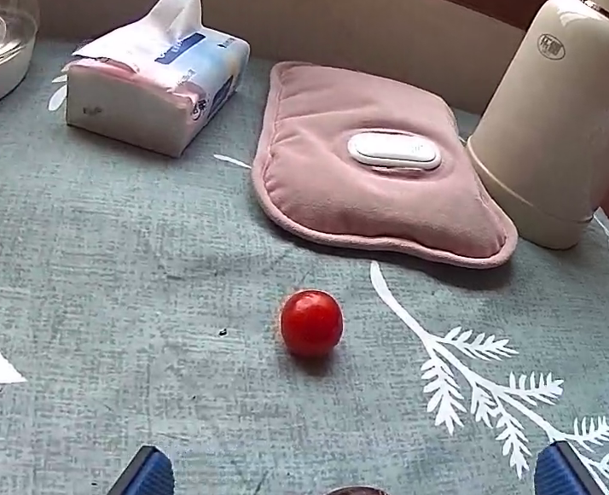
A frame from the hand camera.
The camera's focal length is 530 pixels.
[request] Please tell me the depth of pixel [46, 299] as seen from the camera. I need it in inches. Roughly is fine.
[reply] 9 inches
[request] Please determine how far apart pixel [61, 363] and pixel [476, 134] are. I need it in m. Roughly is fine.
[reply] 0.35 metres
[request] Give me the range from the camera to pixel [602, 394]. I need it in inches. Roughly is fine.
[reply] 11 inches
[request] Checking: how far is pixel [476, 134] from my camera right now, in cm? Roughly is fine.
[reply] 41 centimetres
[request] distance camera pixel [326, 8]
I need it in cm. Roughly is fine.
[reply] 51 centimetres
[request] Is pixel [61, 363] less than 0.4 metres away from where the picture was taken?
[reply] Yes
